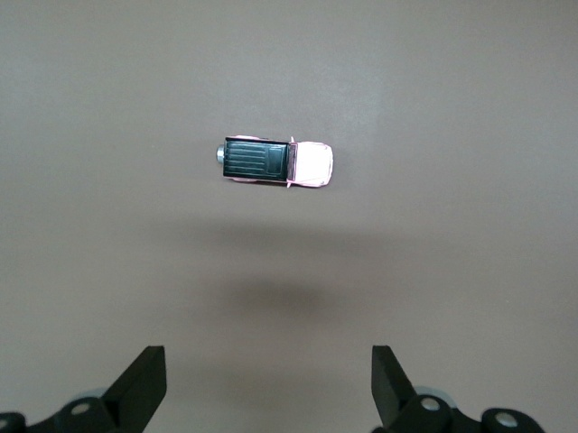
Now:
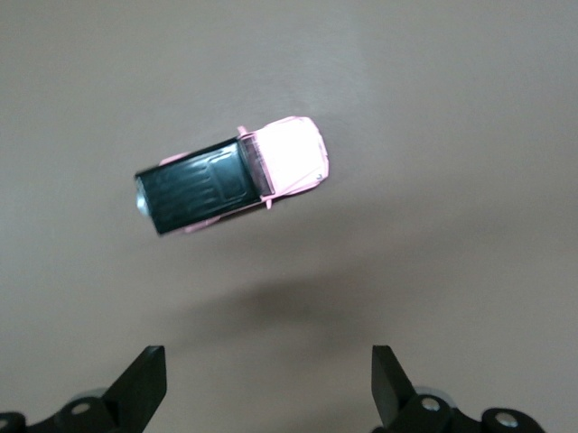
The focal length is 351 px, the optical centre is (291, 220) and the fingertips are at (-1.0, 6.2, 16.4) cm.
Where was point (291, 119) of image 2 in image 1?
[320, 144]
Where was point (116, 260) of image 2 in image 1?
[183, 178]
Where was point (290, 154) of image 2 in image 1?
[311, 163]
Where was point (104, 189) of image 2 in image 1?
[195, 134]
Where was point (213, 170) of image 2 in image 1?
[268, 154]
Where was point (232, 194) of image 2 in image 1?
[272, 171]
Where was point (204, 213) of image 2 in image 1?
[252, 174]
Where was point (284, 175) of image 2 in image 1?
[303, 173]
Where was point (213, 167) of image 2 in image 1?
[269, 152]
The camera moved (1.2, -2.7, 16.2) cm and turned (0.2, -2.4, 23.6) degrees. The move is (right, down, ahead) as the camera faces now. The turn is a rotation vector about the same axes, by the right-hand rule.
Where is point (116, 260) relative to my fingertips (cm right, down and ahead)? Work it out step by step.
Same point in image 1: (183, 178)
Lens distortion: small
Without the rotation = (183, 178) rotated by (-0.2, 2.4, -23.6) degrees = (191, 223)
Disparity in x = 191 - 116 = 75 px
Pixels from centre = 191 - 291 = -100 px
Depth = (focal length * move right - pixels from centre * move ahead) / disparity = (351 * 1.2 - (-100) * 16.2) / 75 = (421.2 - (-1620)) / 75 = 2041.2 / 75 = 27.2 cm
Right of the camera = (x - centre x) * depth / focal length = (116 - 291) * 27.2 / 351 = -13.6 cm
Down from the camera = (y - centre y) * depth / focal length = (260 - 220) * 27.2 / 351 = 3.1 cm
From the fingertips = (right, down, depth) - fingertips = (-13.6, 3.1, 27.2) - (-1.0, 6.2, 16.4) = (-12.6, -3.1, 10.8) cm
Would the fingertips close on that exact spot? no
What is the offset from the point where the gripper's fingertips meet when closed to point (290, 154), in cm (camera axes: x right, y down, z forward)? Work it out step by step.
Same point in image 1: (311, 163)
Lens distortion: small, but the parallax is too slight for a reliable depth
Estimated depth: about 23.3 cm
Right of the camera = (x - centre x) * depth / focal length = (290 - 291) * 23.3 / 351 = -0.1 cm
Down from the camera = (y - centre y) * depth / focal length = (154 - 220) * 23.3 / 351 = -4.4 cm
From the fingertips = (right, down, depth) - fingertips = (-0.1, -4.4, 23.3) - (-1.0, 6.2, 16.4) = (0.9, -10.6, 6.9) cm
Would the fingertips close on that exact spot? no
